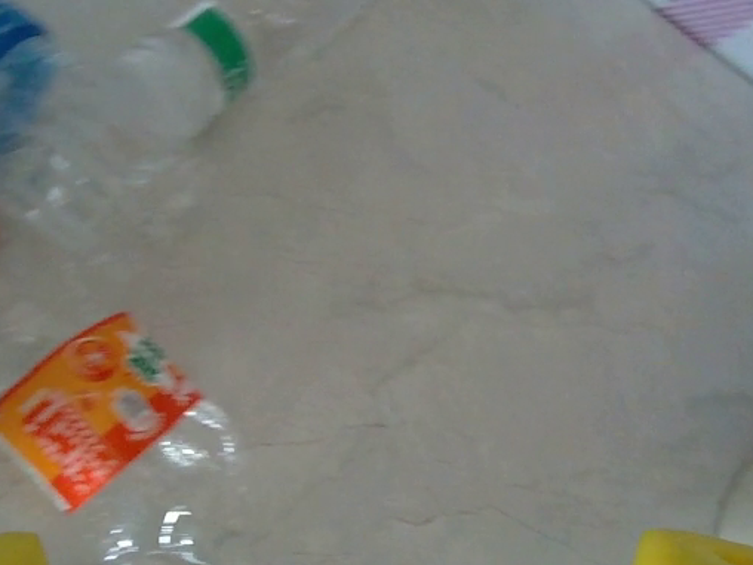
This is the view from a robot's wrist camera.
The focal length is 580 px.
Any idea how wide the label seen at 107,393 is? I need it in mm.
Somewhere near 56 millimetres.
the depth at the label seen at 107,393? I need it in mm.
177 millimetres from the camera.
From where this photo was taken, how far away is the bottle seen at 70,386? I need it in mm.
174 millimetres, roughly.
